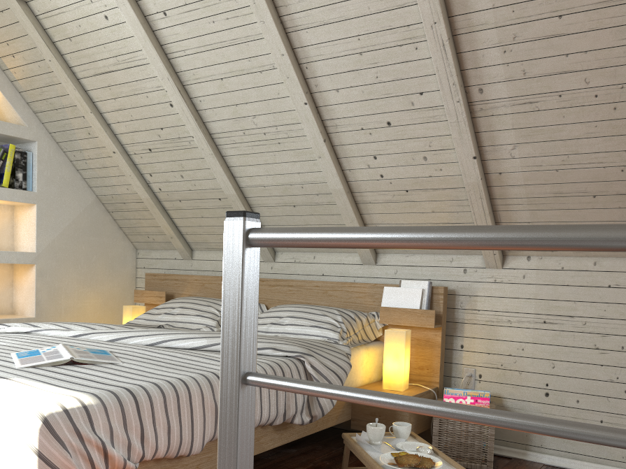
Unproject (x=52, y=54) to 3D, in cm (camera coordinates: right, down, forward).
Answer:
(-118, -81, 288)

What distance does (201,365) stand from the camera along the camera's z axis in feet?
6.05

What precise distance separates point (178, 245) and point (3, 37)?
1321 mm

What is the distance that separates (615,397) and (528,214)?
2.59 ft

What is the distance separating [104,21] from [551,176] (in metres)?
1.90

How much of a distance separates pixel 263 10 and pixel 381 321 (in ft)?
4.40

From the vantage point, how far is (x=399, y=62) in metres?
2.22

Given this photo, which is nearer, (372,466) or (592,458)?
(372,466)

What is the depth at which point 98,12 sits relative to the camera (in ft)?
8.68

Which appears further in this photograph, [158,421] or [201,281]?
[201,281]

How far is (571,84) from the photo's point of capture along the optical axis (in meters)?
2.03

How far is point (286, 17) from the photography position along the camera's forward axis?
7.52 ft

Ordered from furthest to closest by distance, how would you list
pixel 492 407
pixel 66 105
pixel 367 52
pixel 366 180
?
pixel 66 105
pixel 366 180
pixel 492 407
pixel 367 52

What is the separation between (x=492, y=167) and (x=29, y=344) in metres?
1.78

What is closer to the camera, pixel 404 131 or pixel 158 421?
pixel 158 421

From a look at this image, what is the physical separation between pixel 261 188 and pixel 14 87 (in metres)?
1.41

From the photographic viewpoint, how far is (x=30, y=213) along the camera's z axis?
333 cm

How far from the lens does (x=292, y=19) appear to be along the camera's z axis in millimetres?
2286

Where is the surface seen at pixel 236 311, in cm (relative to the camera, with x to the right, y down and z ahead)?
(-9, 9, 72)

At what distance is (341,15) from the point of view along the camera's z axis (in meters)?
2.20

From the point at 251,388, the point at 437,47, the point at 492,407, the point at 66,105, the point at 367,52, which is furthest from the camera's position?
the point at 66,105

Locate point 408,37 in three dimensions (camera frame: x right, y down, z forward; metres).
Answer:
(0.32, -0.65, 2.15)

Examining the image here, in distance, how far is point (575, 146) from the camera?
2162 mm
